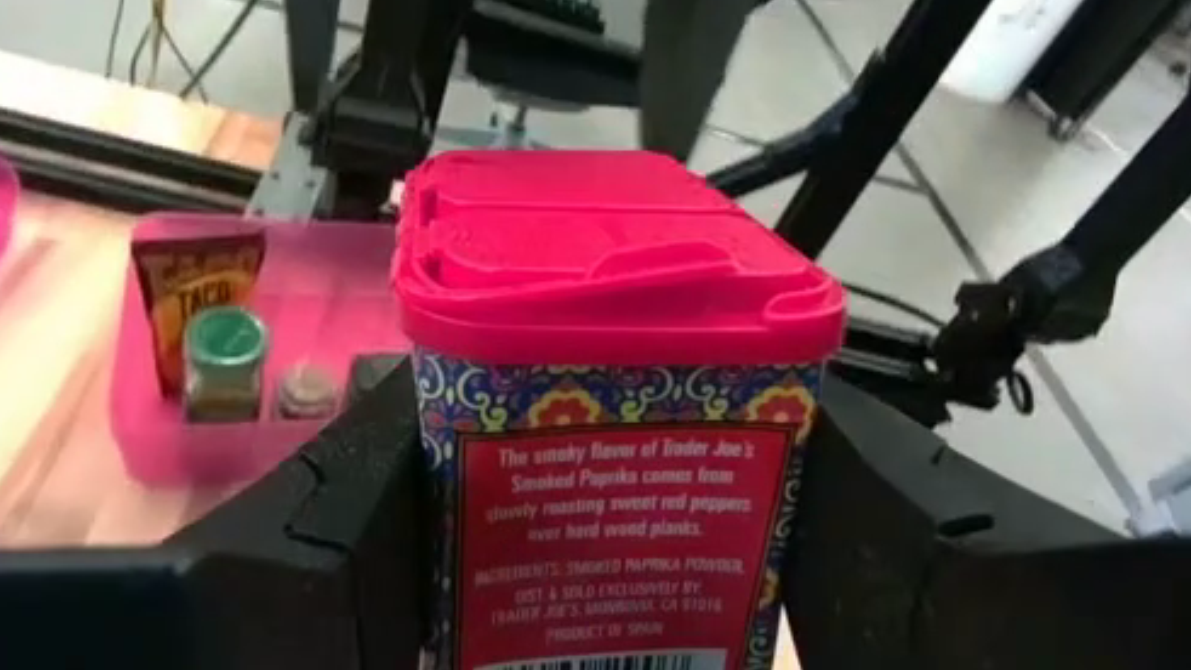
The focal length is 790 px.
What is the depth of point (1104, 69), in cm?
378.2
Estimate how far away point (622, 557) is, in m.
0.080
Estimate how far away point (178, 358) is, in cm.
49.1
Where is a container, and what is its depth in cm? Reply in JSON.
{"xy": [622, 321], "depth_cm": 7.3}
